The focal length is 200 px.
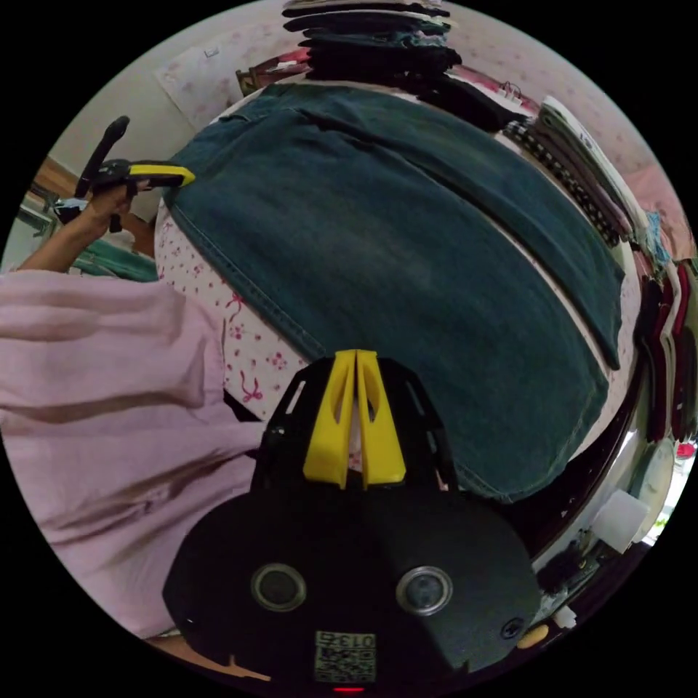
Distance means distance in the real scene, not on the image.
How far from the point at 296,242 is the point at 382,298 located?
0.379 feet

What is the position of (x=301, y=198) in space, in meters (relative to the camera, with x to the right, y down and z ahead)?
(-0.061, -0.192, 0.205)

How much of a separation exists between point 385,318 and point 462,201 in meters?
0.193

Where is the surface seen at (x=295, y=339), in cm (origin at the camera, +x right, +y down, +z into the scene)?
(-5.7, -1.4, 20.6)

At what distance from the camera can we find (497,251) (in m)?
0.191

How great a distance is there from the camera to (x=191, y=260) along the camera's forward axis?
8.74 inches

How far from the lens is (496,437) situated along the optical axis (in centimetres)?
19.0

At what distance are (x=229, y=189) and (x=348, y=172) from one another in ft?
0.587

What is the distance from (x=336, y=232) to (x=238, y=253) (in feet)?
0.400

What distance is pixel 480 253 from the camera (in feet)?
0.630

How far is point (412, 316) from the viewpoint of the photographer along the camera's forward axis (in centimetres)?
19.7

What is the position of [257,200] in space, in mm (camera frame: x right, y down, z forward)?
(-124, -203, 209)

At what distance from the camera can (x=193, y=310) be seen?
212 millimetres

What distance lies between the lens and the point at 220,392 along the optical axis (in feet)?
0.691

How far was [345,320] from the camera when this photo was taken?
0.664 ft

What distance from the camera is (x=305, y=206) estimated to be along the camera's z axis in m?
0.205

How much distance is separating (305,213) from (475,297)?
216 mm

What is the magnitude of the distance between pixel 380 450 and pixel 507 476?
26.2 centimetres
